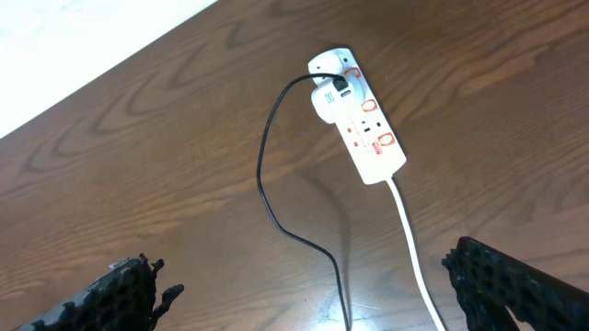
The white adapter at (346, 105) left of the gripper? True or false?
False.
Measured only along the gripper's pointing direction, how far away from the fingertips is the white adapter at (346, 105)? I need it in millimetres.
325 millimetres.
